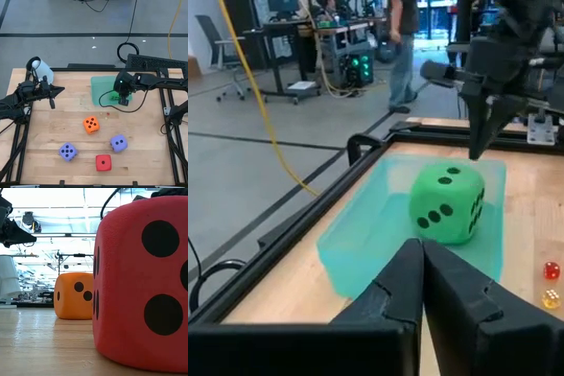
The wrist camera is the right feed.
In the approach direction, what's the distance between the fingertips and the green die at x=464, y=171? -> 31cm.
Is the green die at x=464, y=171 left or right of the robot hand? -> Right.
